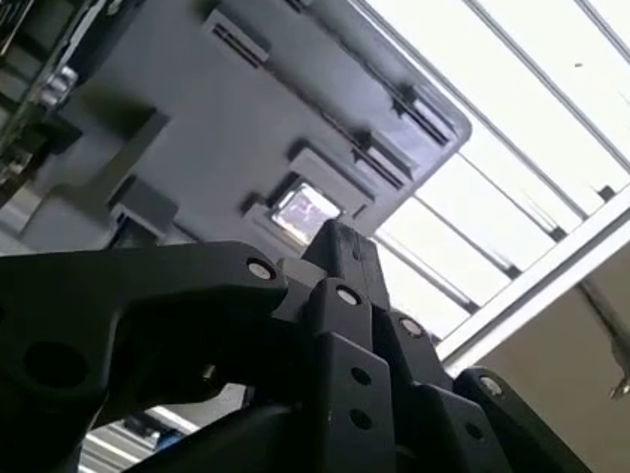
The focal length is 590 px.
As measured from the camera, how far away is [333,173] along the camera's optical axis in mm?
357

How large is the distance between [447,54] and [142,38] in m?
0.171

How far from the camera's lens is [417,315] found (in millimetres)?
429

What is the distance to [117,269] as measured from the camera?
0.092m

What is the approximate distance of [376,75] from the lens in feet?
1.108

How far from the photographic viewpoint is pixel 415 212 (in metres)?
0.390

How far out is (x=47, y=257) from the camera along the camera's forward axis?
0.284 feet

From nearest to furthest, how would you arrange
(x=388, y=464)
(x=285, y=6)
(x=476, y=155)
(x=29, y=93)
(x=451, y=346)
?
(x=388, y=464) < (x=29, y=93) < (x=285, y=6) < (x=476, y=155) < (x=451, y=346)

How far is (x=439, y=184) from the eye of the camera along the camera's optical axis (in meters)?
0.380

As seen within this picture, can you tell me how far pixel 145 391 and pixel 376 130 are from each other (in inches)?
10.93

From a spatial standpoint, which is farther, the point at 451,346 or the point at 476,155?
the point at 451,346

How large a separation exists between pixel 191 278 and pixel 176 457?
3.3 cm

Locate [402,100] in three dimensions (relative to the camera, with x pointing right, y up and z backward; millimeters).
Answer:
(50, 78, -342)

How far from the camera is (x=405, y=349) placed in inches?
4.42

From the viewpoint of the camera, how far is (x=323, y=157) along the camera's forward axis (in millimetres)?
360

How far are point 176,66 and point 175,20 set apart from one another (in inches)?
0.97

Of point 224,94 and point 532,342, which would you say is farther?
point 532,342

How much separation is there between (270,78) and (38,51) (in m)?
0.134

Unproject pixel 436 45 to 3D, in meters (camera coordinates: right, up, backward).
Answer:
(0.069, 0.108, -0.339)

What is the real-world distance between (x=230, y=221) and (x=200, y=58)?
0.336ft

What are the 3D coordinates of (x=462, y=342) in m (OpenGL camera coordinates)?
(0.110, -0.080, -0.438)

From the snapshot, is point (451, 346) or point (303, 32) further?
point (451, 346)

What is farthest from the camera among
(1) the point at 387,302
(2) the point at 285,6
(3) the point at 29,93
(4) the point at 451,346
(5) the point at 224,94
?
(4) the point at 451,346
